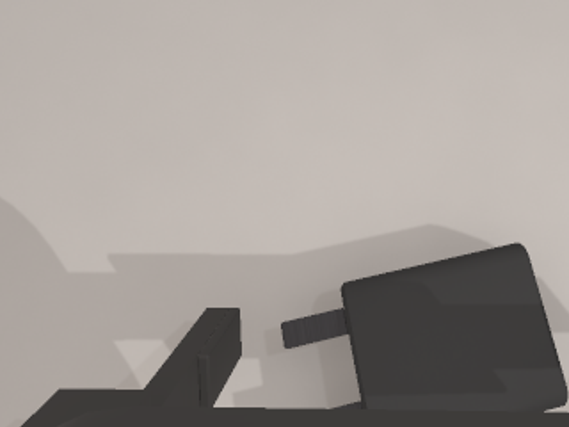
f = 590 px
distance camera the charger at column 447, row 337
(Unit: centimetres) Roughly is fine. 14 centimetres
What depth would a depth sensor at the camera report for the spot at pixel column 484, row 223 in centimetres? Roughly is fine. 16 centimetres
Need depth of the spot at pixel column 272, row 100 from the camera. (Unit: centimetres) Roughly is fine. 18 centimetres
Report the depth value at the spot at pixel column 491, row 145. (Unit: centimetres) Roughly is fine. 16 centimetres
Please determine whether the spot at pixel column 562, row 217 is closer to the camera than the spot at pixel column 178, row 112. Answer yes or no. yes
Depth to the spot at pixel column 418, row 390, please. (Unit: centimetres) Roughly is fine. 14 centimetres
